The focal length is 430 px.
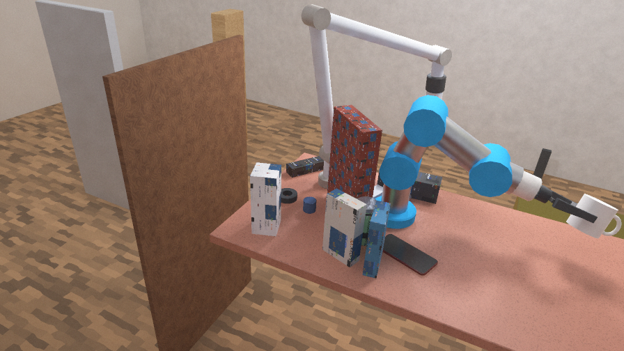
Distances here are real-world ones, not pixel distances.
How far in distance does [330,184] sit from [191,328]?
917 mm

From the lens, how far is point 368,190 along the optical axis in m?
1.181

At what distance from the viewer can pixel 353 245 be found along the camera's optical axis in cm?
105.7

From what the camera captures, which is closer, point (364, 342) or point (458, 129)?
point (458, 129)

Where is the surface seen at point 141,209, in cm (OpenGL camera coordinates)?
(-52.2, -10.4, -130.5)

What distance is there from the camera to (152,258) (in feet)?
4.637

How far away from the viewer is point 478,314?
97.8 cm

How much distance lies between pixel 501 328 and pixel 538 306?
13.4cm

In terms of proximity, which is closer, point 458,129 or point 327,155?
point 458,129

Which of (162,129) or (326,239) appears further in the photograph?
(162,129)

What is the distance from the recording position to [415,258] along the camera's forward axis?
1.124 m

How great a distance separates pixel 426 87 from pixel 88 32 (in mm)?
1661

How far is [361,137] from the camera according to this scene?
1087 mm

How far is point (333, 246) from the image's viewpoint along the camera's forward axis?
3.635 feet

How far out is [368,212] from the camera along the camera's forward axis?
1110 mm

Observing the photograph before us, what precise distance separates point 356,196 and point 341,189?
88 millimetres

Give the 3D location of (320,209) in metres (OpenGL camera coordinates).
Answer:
(0.025, -0.104, -1.312)
